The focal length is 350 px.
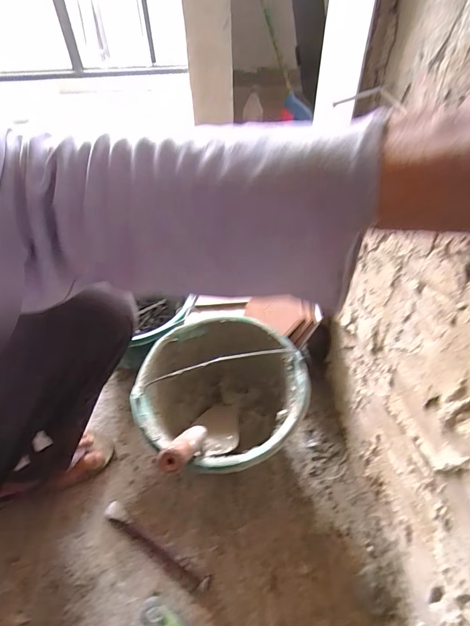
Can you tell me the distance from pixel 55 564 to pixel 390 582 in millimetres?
496

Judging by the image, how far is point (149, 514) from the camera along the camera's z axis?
594 millimetres

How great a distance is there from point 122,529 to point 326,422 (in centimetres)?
40.6

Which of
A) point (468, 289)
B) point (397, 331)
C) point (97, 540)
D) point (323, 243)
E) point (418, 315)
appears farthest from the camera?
point (97, 540)

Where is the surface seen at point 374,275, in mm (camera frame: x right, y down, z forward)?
(187, -51, 467)

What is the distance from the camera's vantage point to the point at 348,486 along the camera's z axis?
2.007 feet

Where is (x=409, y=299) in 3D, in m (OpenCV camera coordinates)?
(0.189, -0.015, 0.379)

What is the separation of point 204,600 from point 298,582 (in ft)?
0.456

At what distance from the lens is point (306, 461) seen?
0.642 m

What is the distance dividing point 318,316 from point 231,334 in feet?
0.524

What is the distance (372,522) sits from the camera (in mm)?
542

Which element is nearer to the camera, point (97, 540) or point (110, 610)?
point (110, 610)

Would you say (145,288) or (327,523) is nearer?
(145,288)

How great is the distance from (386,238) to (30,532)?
0.715 m

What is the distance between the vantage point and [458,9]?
0.286 meters

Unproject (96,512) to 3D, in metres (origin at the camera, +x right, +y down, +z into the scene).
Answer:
(-0.231, 0.333, 0.592)

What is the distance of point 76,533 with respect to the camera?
22.56 inches

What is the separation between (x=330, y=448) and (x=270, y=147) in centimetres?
61.4

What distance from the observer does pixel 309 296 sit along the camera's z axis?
0.712 feet

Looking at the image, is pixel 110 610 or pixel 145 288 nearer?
pixel 145 288

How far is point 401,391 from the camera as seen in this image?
416 millimetres

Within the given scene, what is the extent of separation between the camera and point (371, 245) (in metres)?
0.474

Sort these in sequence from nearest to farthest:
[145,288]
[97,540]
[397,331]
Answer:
[145,288], [397,331], [97,540]
